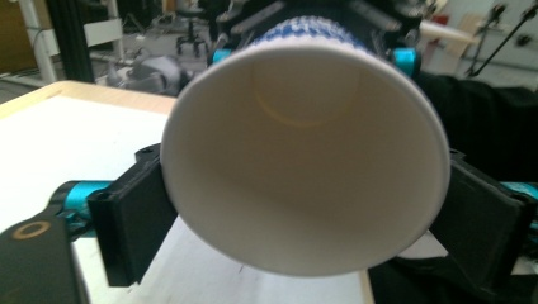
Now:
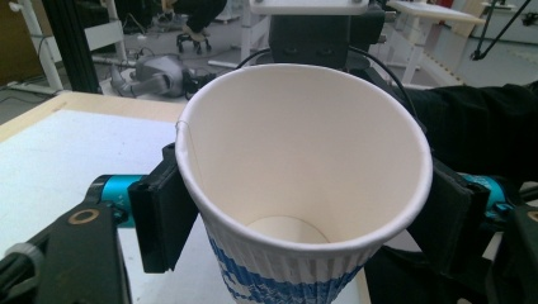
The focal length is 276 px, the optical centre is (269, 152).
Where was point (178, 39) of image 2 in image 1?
[177, 42]
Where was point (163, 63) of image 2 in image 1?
[160, 64]
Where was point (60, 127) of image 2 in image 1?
[54, 113]
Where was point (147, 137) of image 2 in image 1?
[145, 128]
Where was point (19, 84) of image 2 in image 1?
[11, 76]
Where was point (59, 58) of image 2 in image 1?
[54, 52]
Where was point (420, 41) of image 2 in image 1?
hidden
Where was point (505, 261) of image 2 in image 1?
on the gripper
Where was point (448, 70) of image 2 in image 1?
hidden
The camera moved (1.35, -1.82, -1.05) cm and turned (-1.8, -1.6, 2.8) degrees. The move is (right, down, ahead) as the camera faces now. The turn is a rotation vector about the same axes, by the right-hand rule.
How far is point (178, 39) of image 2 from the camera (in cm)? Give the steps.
In image 1: (177, 42)
Lens distortion: small
With the camera's turn undone = (177, 42) rotated by (1.8, 1.6, -2.8) degrees = (179, 37)
Shift in y = 37 - 39 = -2 px, too small to triangulate
Depth by eye: about 304.5 cm
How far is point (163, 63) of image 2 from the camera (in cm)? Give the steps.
In image 1: (160, 64)
Lens distortion: small
With the camera's turn undone = (160, 64) rotated by (1.8, 1.6, -2.8) degrees = (163, 61)
Shift in y = 61 - 63 = -2 px, too small to triangulate
Depth by eye: about 189.3 cm
